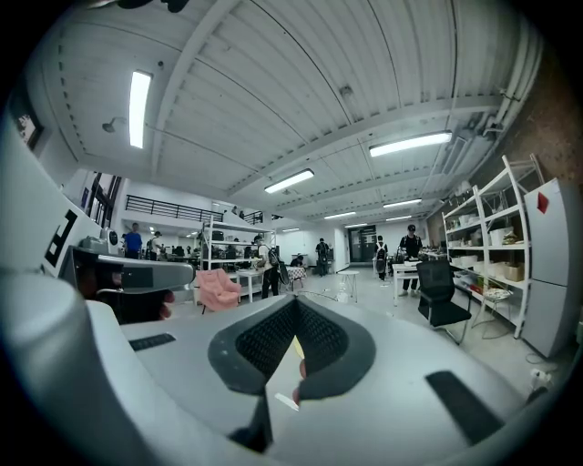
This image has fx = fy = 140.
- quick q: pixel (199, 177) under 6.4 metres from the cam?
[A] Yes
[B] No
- A
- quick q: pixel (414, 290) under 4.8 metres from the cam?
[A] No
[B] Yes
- B
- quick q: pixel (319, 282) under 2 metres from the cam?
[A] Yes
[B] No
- B
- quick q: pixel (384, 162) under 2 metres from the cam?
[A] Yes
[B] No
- B
